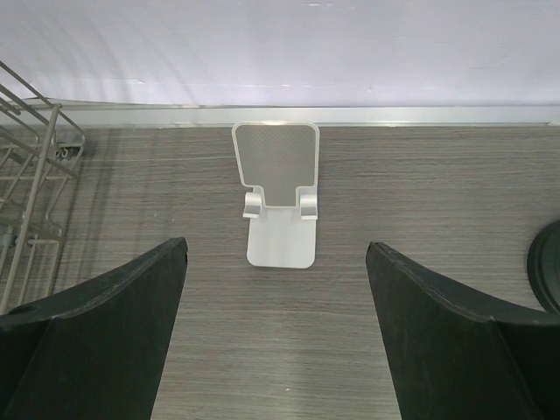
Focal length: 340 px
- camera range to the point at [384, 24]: 12 inches.
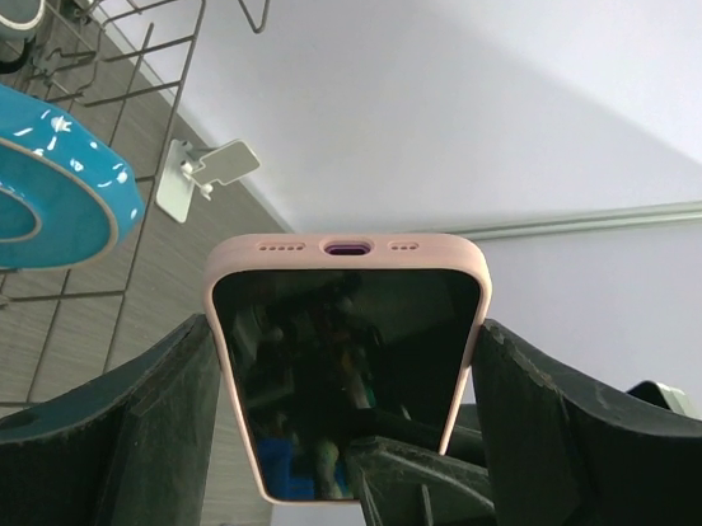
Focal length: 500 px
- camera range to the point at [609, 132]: 30 inches.
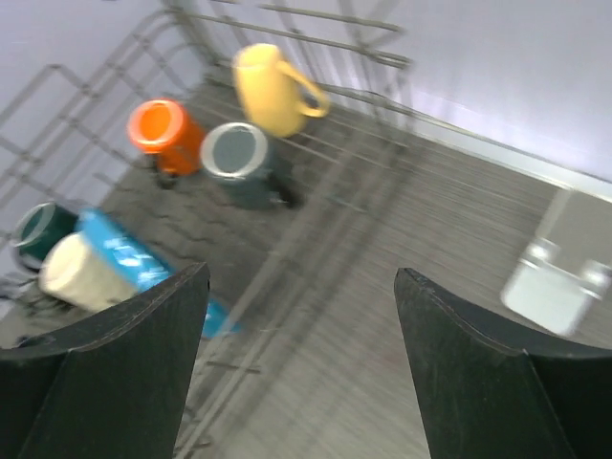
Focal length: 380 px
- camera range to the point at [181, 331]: 5 inches.
